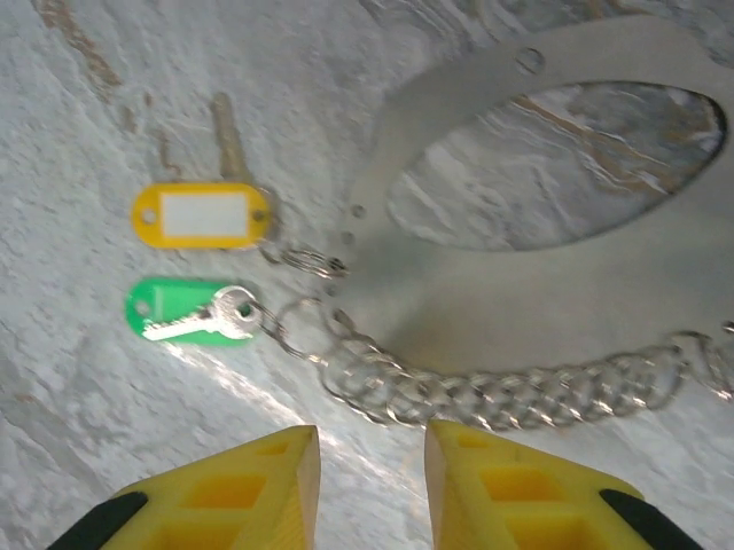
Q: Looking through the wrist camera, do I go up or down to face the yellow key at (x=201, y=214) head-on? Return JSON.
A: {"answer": "up"}
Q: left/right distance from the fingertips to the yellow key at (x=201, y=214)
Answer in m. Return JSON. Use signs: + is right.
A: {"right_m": -0.058}
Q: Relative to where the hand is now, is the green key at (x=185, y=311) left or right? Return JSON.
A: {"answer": "left"}
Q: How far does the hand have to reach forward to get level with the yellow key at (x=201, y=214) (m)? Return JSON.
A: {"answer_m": 0.079}
